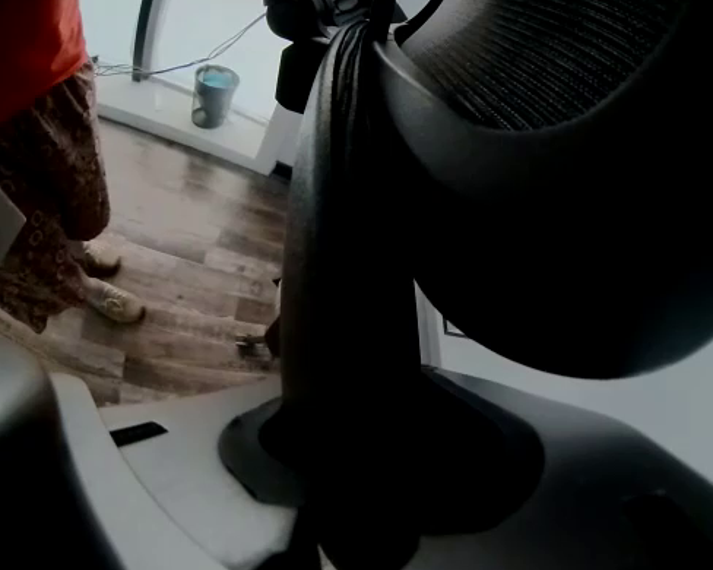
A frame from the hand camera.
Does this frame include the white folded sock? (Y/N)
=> N.
is there a blue bucket here
(Y/N)
=> Y.
